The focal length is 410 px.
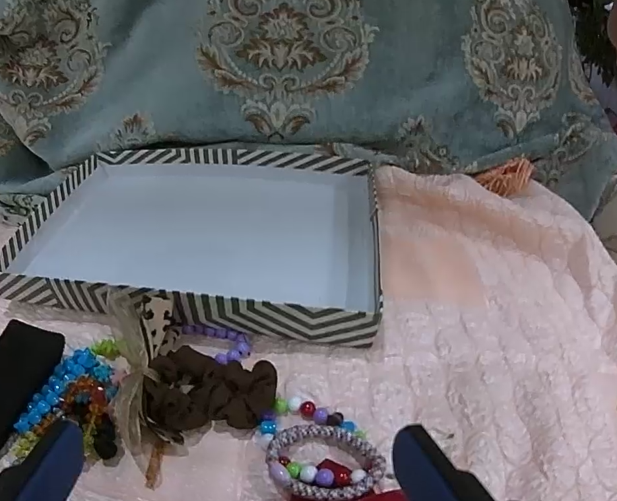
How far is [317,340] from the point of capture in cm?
26.9

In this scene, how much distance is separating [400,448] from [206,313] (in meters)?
0.19

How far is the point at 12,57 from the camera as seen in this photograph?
0.37 m

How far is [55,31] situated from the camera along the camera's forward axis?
1.305ft

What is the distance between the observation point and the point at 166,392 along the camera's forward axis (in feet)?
0.69

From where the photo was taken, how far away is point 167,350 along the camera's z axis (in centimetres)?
24.3

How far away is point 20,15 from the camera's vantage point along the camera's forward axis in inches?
13.12

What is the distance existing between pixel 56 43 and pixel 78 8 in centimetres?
5.8

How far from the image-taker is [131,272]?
32.8 cm

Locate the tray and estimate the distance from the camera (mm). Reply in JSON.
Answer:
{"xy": [187, 305], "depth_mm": 261}

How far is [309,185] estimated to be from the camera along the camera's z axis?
442 mm

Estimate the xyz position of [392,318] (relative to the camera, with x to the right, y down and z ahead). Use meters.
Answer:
(0.065, 0.049, 0.298)

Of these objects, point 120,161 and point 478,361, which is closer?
point 478,361

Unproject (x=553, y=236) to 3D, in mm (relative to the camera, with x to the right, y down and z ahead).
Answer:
(257, -24, 367)

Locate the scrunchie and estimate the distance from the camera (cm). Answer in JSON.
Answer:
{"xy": [212, 389], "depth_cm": 22.1}

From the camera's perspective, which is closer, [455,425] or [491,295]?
[455,425]

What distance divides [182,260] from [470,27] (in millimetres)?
443

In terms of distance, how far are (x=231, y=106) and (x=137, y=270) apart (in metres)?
0.22

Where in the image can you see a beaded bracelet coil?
(325, 461)

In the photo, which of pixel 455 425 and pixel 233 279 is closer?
pixel 455 425
